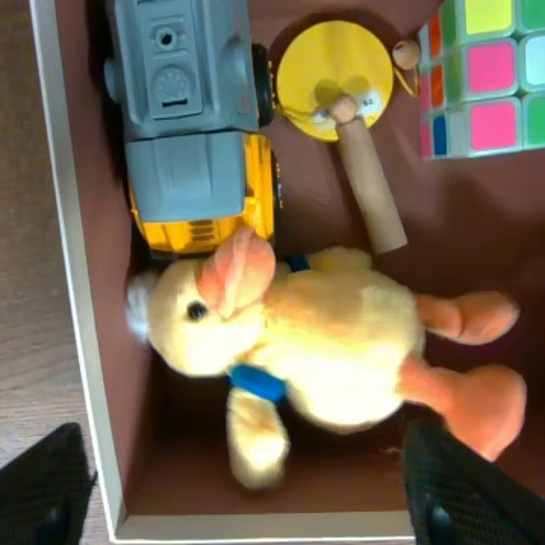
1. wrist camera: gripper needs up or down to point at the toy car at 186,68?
up
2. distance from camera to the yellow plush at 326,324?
18.9 cm
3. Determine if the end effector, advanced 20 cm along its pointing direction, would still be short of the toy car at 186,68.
no
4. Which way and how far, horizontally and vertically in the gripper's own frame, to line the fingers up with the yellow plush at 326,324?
right by 3.0 cm / down by 2.9 cm
